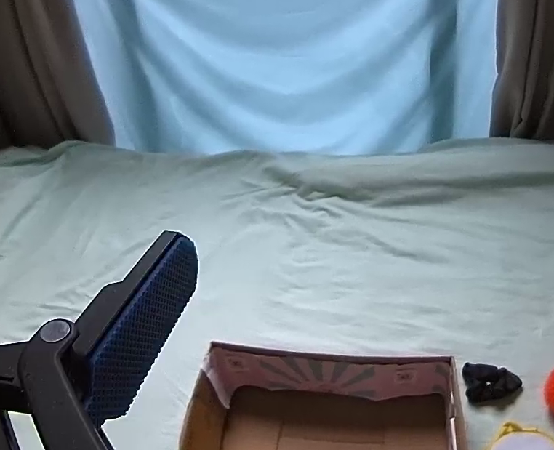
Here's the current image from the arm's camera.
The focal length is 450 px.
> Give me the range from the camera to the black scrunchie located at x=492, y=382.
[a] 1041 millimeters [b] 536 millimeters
b
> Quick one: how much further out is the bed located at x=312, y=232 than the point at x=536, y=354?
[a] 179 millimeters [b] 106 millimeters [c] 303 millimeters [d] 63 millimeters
c
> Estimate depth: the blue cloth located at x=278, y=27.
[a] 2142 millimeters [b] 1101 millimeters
b
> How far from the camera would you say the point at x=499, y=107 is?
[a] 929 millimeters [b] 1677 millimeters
a
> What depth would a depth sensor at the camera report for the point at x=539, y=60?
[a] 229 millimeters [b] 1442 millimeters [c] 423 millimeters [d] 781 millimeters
d
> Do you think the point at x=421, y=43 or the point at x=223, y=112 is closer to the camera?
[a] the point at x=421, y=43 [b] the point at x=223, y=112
a
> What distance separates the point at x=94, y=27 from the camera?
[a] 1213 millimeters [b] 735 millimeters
a
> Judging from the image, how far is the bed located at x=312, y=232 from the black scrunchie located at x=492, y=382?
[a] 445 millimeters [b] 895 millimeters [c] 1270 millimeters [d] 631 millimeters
a
